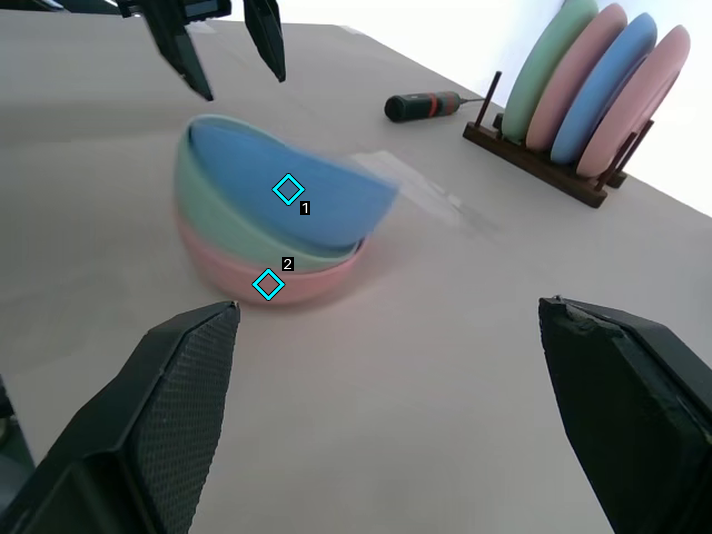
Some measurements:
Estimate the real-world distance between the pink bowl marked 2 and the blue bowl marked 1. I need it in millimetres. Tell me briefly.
Approximately 65 mm.
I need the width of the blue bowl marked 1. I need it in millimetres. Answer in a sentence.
I'd put it at 49 mm.
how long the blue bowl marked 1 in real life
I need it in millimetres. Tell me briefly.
119 mm end to end.
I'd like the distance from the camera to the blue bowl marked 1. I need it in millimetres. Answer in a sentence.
It's roughly 248 mm from the lens.
